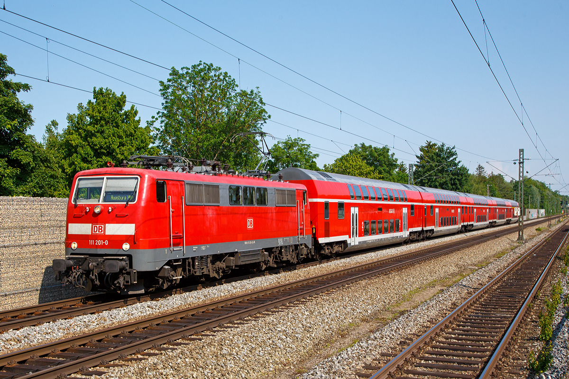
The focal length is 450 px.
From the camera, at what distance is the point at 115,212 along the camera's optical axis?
11680 mm

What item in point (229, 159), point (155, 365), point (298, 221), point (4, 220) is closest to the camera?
point (155, 365)

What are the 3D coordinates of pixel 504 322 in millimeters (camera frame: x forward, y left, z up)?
(10586, -5126, -3113)

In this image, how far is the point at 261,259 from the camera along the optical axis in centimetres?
1698

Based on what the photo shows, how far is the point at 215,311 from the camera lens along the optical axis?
1107 cm

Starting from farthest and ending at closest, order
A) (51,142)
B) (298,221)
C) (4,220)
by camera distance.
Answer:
(51,142), (298,221), (4,220)

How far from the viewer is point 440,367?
24.6 ft

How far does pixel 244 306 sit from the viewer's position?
38.2ft

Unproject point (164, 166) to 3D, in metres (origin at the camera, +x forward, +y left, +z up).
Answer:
(14.99, 3.97, 0.74)

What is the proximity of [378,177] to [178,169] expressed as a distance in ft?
181

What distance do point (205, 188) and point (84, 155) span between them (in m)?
27.1

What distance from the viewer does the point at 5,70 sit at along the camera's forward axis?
1156 inches

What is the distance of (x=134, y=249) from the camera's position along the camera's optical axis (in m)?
11.5

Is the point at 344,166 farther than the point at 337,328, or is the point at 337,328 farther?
the point at 344,166

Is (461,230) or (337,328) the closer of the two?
(337,328)

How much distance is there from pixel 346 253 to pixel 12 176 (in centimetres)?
2067

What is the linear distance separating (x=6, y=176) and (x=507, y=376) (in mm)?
28180

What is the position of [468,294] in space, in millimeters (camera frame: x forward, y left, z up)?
(13914, -5633, -3234)

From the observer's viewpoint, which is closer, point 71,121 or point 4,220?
point 4,220

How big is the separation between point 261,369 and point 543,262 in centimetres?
1970

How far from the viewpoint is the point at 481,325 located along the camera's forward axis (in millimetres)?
10289

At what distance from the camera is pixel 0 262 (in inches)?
475

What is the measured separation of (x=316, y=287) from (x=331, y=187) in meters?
8.56
